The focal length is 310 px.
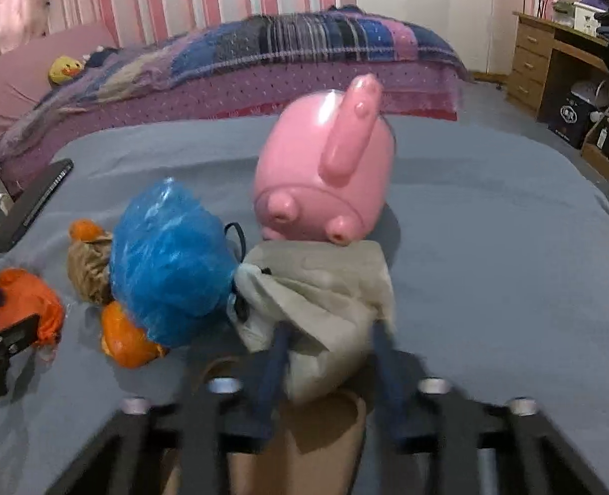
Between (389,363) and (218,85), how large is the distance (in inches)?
40.79

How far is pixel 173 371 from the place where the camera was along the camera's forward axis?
13.7 centimetres

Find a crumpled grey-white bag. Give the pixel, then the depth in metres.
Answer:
(327, 285), 0.133 metres

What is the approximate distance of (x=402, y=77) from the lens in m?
0.91

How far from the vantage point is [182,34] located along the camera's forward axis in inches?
78.37

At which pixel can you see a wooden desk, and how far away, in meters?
[551, 56], 1.161 meters

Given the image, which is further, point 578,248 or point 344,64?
point 344,64

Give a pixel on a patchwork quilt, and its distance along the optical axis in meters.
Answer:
(277, 51), 0.851 meters

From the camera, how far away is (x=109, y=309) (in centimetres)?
13.8

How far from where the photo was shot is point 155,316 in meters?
0.11

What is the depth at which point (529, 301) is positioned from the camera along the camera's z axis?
5.33 inches

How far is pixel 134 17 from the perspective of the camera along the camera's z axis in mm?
1968

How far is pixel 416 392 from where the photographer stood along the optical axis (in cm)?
7.3

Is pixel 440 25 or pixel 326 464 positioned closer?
pixel 326 464

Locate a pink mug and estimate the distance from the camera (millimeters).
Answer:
(322,170), 133 millimeters

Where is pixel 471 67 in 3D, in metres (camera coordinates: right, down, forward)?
(1.413, -1.581, 2.043)

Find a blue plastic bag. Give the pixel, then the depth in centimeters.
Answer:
(167, 265), 10.9 centimeters

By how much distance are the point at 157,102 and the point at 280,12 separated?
2.11 metres

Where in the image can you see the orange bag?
[33,305]

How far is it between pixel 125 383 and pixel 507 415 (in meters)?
0.17

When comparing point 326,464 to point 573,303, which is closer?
point 326,464

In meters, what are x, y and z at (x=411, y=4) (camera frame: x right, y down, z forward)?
(0.775, -1.874, 1.707)

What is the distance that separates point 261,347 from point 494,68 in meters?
3.03
